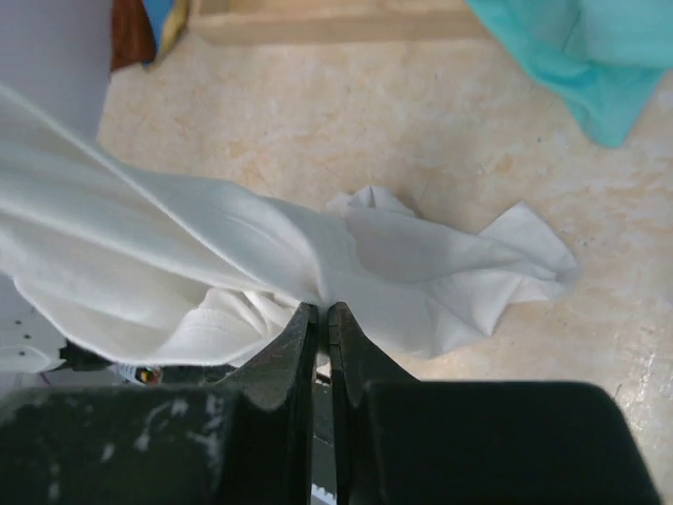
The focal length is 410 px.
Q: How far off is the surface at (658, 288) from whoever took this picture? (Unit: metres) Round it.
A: Its depth is about 0.35 m.
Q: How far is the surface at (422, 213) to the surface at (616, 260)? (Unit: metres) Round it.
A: About 0.18 m apart.
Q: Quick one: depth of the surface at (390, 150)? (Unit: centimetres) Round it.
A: It's about 47 cm away.
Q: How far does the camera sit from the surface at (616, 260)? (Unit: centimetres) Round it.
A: Depth: 36 cm.
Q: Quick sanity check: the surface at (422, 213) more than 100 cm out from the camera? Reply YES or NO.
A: NO
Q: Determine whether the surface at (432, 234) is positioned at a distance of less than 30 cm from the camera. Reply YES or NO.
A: NO
